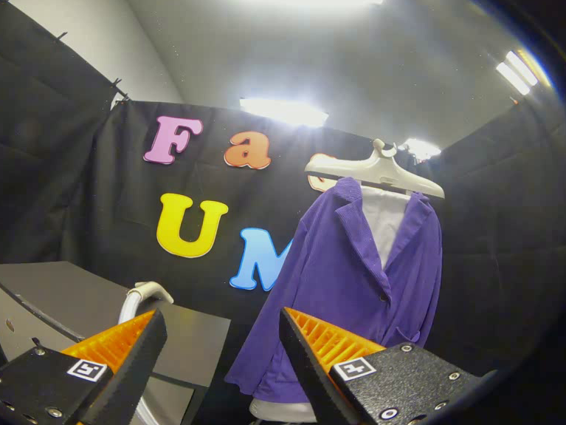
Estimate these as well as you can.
Depth-wise, the grey box located at column 68, row 300 or the white shirt located at column 384, row 219: which comes first? Answer in a sentence.
Checking the grey box located at column 68, row 300 against the white shirt located at column 384, row 219, the one with less depth is the grey box.
Give the 3D distance separating the purple jacket located at column 356, row 281 and the white shirt located at column 384, row 219. Answer in a sentence.
The white shirt located at column 384, row 219 lies at a distance from the purple jacket located at column 356, row 281 of about 7 inches.
Compute the depth of the purple jacket located at column 356, row 281 in camera coordinates. Answer in a sentence.
The distance from the camera to the purple jacket located at column 356, row 281 is 18 inches.
Could you estimate how far the spot at column 239, row 228 is from the camera? Answer in a sentence.
Seen from the camera, the spot at column 239, row 228 lies at a depth of 42 inches.
Does the spot at column 383, row 193 fall at a range of less than 16 inches from the camera?
no
Can you measure the spot at column 288, row 168 to the grey box located at column 68, row 300? Answer in a sentence.
The estimated distance from the grey box located at column 68, row 300 to the spot at column 288, row 168 is 42 inches.
Which of the spot at column 261, row 335 and the spot at column 288, row 168 is at the front, depth-wise? Answer in a sentence.
When the spot at column 261, row 335 and the spot at column 288, row 168 are compared by distance to the camera, the closer is the spot at column 261, row 335.
